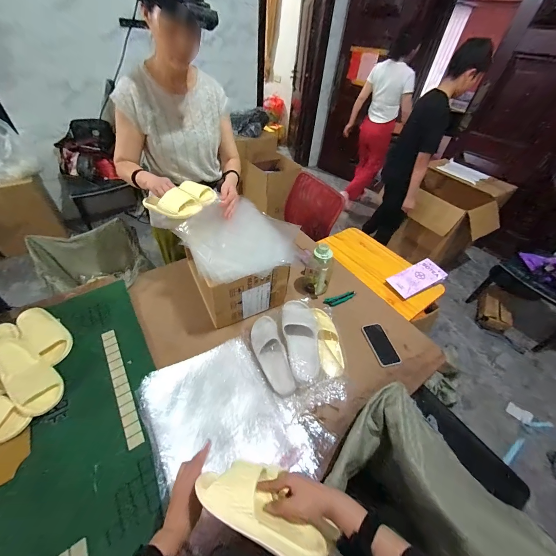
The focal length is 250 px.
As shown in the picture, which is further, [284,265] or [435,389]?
[435,389]

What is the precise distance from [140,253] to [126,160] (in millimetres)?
499

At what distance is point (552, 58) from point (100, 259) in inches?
113.77

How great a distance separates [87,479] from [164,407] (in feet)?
0.678

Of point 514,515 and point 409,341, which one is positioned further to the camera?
point 409,341

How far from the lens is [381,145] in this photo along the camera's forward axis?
86.27 inches

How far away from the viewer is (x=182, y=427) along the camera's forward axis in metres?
0.654

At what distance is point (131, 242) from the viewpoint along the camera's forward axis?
1.282m

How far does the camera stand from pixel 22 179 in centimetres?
167.9

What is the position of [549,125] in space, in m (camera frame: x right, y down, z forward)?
(1.746, -0.977, 1.618)

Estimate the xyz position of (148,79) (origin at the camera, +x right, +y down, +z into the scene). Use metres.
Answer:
(-0.421, -0.645, 0.820)

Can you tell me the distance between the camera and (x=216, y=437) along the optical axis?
0.652 m

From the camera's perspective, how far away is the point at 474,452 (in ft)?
2.855

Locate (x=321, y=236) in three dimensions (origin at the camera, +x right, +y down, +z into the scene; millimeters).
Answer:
(237, -226, 1370)

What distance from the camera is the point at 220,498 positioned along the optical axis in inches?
16.36

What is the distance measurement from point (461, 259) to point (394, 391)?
6.062ft

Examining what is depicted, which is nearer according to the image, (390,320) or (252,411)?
(252,411)

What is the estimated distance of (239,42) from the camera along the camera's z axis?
1.984 metres

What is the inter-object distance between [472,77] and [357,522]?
1802 mm

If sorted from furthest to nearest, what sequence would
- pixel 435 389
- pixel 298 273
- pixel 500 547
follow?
pixel 435 389 > pixel 298 273 > pixel 500 547

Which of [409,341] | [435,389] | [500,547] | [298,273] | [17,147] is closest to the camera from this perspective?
[500,547]

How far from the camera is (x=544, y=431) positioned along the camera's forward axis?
3.866ft

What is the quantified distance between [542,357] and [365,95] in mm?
2166
